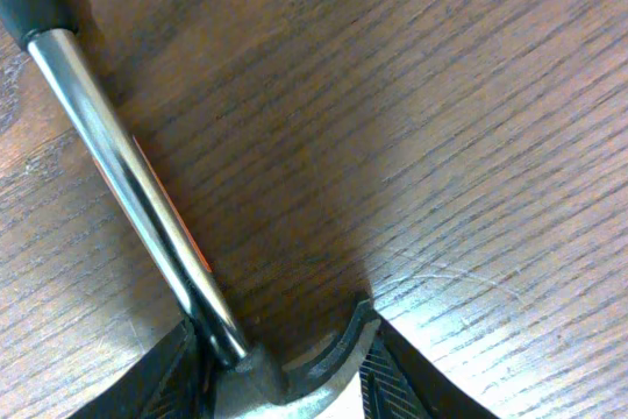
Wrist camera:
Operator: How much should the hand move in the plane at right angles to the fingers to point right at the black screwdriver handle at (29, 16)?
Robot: Left by 2.1 inches, up by 3.0 inches.
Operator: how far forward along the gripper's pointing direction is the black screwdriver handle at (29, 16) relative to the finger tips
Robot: 0.6 inches.
